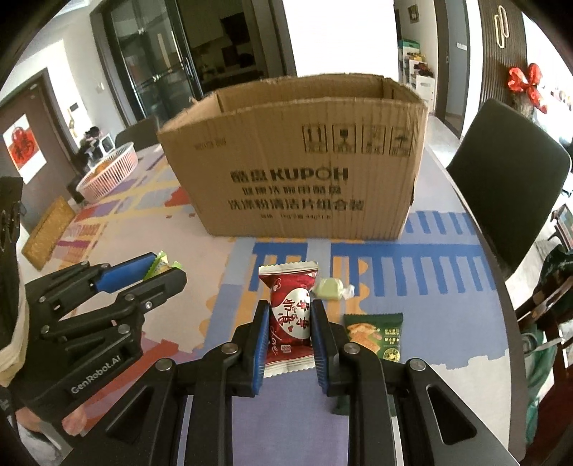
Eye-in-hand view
Q: What's the z-distance of the spot at (256, 413) from the camera?
Options: 89 mm | 57 mm | 36 mm | 141 mm
A: 141 mm
Q: what depth is the spot at (377, 270) at
Options: 96 mm | 208 mm
A: 208 mm
Q: Tell me the distance between the camera and the spot at (241, 69).
Options: 1402 mm | 2402 mm
A: 2402 mm
Q: distance from the spot at (171, 117) to the spot at (217, 94)?
Options: 1740 mm | 1116 mm
A: 1740 mm
Q: Can you tell how far the spot at (217, 94) is from the camera?
Options: 122 mm | 244 mm
A: 244 mm
